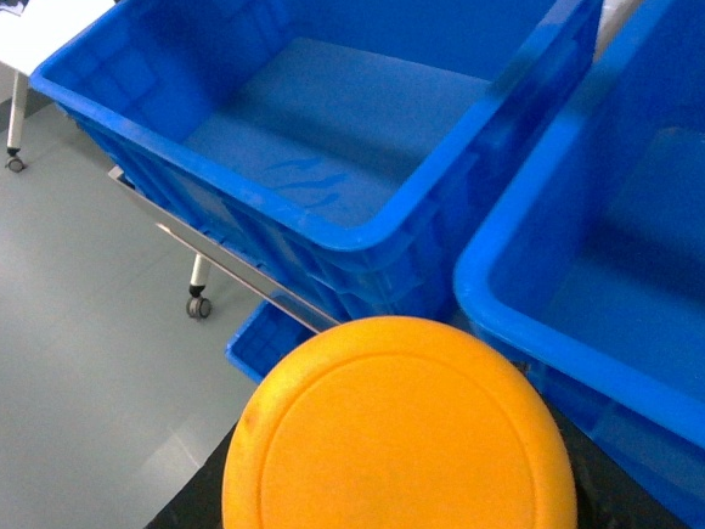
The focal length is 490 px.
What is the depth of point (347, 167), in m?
0.52
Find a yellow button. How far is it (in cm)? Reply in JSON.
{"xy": [401, 442], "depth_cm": 6.6}
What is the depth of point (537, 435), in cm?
6.1
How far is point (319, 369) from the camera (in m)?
0.07
